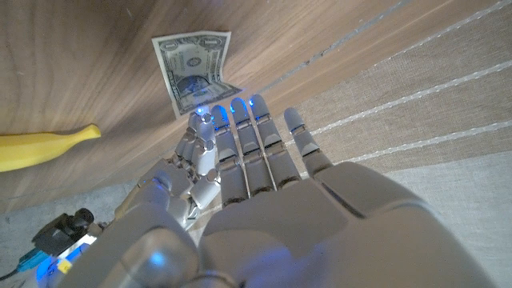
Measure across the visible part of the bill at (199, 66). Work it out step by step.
True size ≈ 6.7 cm
Opposite edges: (163, 78), (224, 59)
Size in pixels = sqrt((224 - 163)^2 + (78 - 59)^2) = 64 px
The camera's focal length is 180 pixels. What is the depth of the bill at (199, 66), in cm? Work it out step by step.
Depth = focal length * true size / size in pixels = 180 * 6.7 / 64 = 18.8 cm
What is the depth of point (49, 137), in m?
0.199
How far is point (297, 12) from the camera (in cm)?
16.6
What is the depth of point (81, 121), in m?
0.208
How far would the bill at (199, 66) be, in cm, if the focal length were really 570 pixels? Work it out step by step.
Depth = focal length * true size / size in pixels = 570 * 6.7 / 64 = 59.7 cm
